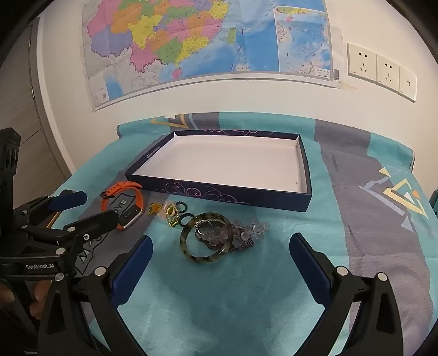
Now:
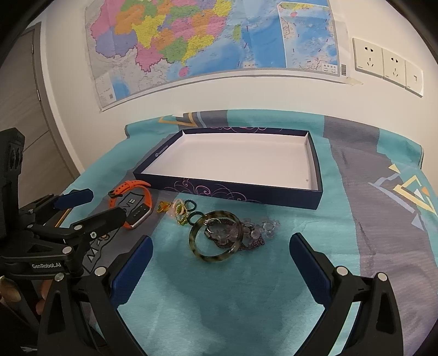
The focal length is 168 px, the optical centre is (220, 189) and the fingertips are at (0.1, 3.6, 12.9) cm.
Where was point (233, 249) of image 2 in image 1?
[223, 250]
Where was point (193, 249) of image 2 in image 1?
[184, 250]
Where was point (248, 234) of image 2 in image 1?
[238, 236]
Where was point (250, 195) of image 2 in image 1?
[240, 197]
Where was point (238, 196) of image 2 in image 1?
[228, 198]
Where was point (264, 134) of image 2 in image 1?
[255, 137]
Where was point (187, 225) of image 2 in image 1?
[177, 227]
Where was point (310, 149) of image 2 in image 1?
[300, 153]
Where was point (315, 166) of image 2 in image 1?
[305, 169]
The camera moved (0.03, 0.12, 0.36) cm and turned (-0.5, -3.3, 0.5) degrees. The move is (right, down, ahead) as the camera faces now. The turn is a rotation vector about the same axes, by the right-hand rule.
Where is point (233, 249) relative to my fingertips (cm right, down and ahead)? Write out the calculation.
In image 1: (223, 250)
Lens distortion: small
With the camera's turn undone = (223, 250) rotated by (0.5, 3.3, -0.5) degrees = (233, 248)
Parallax in y = 248 - 249 = -1 px, too small to triangulate
Estimated depth ≈ 15.7 cm
Right of the camera ≈ 1.3 cm
Down from the camera ≈ 5.9 cm
Offset = (right, down, depth) - fingertips = (1.3, 5.9, 15.7) - (0.1, 3.6, 12.9) = (1.2, 2.3, 2.8) cm
Between the fingers? no
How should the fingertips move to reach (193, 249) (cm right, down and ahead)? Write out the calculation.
In image 1: (184, 250)
Lens distortion: small
With the camera's turn undone = (184, 250) rotated by (0.5, 3.3, -0.5) degrees = (195, 248)
Parallax in x = 195 - 193 = 2 px, too small to triangulate
Estimated depth ≈ 17.0 cm
Right of the camera ≈ -2.9 cm
Down from the camera ≈ 6.5 cm
Offset = (right, down, depth) - fingertips = (-2.9, 6.5, 17.0) - (0.1, 3.6, 12.9) = (-3.0, 2.9, 4.1) cm
Between the fingers? no
